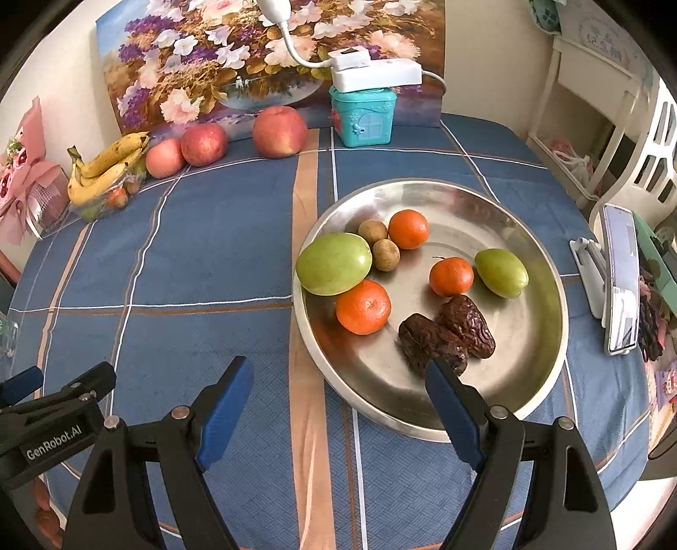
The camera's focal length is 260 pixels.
From the camera's point of view, which is nearer: the teal box near x=363, y=115 or the steel plate near x=367, y=371?
Answer: The steel plate
The green fruit near x=334, y=262: how wide (centimeters)?
Answer: Around 5.0 cm
Depth of the orange near x=363, y=308 from the viewer (centimeters)?
Answer: Around 17.2 cm
What's the z-distance of the green fruit near x=334, y=262 from the camera (centimeters)?
Answer: Around 15.7 cm
